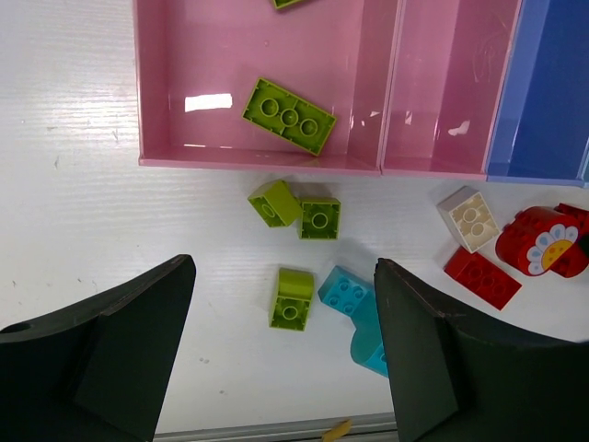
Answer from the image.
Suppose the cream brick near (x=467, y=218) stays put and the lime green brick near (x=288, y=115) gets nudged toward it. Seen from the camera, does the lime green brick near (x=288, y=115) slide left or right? right
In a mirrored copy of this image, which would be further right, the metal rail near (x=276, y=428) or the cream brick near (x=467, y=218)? the metal rail
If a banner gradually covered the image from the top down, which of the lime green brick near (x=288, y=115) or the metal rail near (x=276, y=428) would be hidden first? the lime green brick
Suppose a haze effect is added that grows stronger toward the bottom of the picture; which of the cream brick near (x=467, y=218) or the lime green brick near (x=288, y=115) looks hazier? the cream brick
